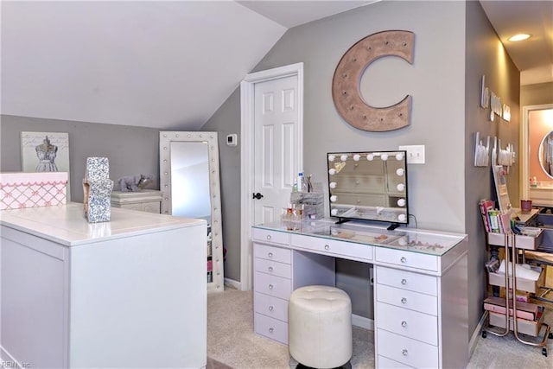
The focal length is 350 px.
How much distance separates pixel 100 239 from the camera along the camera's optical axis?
1.48 metres

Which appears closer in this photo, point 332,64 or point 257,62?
point 332,64

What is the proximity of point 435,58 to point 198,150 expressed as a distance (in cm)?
238

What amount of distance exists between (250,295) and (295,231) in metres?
1.33

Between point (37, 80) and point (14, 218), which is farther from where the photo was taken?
point (37, 80)

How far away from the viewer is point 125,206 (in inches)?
123

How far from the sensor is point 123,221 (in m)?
1.86

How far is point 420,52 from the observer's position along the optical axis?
7.93ft

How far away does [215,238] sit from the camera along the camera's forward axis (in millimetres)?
3719

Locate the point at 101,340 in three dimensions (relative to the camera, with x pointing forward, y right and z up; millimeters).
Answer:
(1485, -732, -655)

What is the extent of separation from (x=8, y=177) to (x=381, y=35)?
2658 mm

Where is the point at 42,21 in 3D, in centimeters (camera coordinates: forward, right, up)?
(217, -143, 100)

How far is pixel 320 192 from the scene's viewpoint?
2.93 metres

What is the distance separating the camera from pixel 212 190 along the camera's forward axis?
373 centimetres

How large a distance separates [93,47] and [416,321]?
2.72 metres

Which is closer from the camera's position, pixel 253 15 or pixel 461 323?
pixel 461 323

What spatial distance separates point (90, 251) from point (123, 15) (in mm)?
1708

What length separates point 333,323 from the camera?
2.06m

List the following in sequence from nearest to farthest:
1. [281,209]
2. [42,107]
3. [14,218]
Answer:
[14,218] < [42,107] < [281,209]

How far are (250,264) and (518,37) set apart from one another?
11.0 ft

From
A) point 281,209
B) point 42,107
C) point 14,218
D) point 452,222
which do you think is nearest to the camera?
point 14,218

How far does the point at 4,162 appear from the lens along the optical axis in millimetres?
2678

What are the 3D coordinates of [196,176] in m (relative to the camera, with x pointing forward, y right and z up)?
(3.70, -0.83, 0.08)
